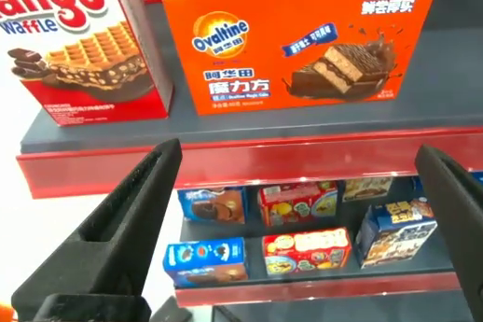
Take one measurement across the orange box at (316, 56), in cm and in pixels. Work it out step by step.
Actual span ~ 17.0 cm
Edge pixels: (180, 56), (410, 56)
Apparent span = 410 - 180 = 230 px
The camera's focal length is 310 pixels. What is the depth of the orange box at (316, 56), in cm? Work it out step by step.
Distance = focal length * actual span / apparent span = 310 * 17.0 / 230 = 22.9 cm
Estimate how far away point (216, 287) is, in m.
0.557
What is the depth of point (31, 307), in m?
0.064
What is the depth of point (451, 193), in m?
0.101
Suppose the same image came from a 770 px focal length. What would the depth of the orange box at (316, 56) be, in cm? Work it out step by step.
Distance = focal length * actual span / apparent span = 770 * 17.0 / 230 = 56.9 cm
